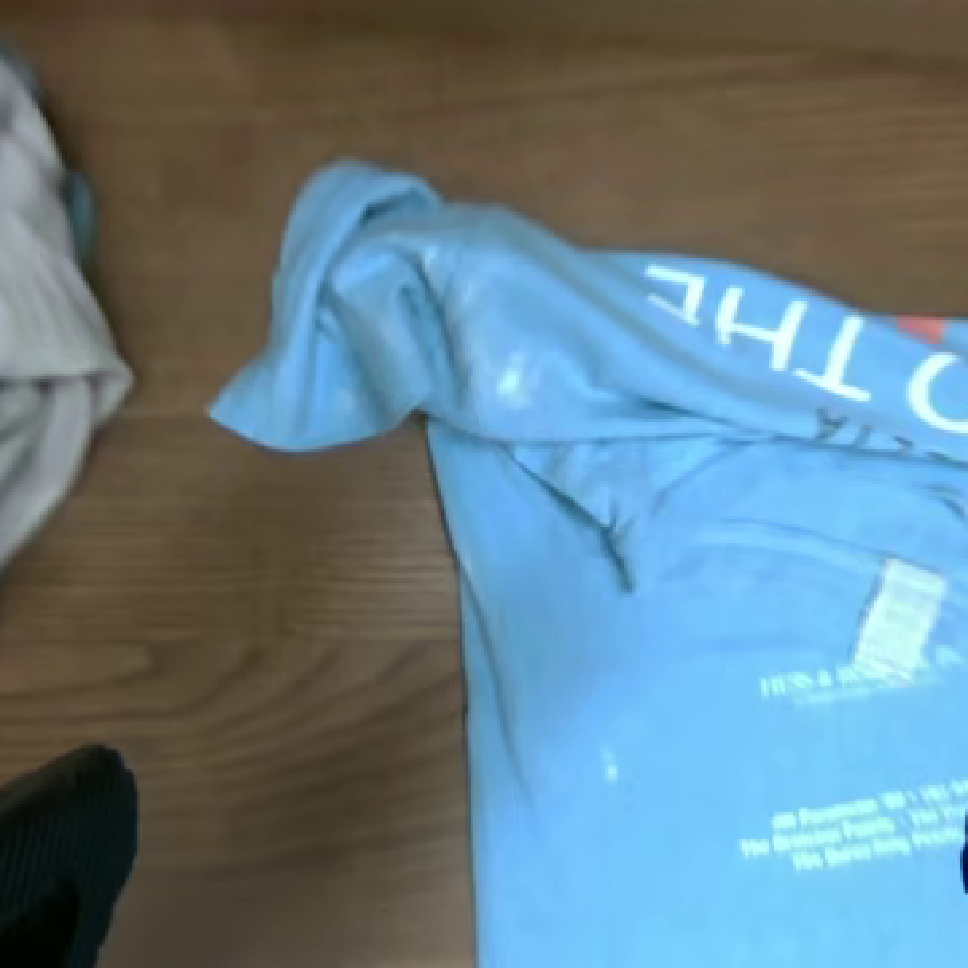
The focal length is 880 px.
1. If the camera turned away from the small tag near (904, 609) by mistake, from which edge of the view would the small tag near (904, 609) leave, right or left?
right
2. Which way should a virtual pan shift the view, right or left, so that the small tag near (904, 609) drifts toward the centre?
right
